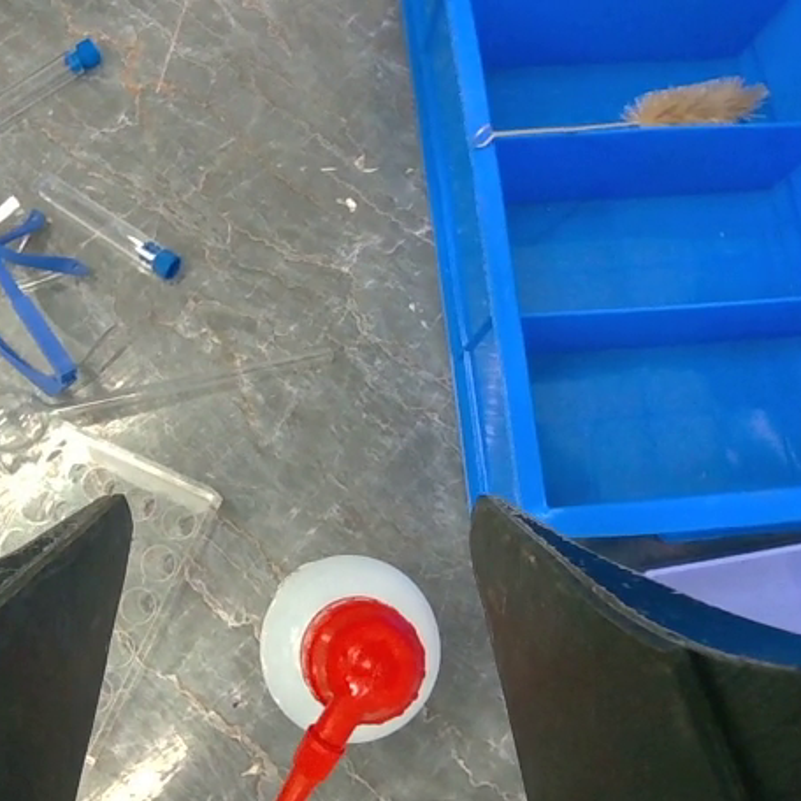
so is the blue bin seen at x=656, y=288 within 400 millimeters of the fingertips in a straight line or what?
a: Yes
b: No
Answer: a
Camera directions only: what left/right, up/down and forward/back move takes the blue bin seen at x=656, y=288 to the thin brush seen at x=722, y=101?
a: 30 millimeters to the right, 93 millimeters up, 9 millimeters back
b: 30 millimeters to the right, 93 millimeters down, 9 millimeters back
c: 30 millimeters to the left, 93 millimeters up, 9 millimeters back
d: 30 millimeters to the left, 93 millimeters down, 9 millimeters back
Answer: a
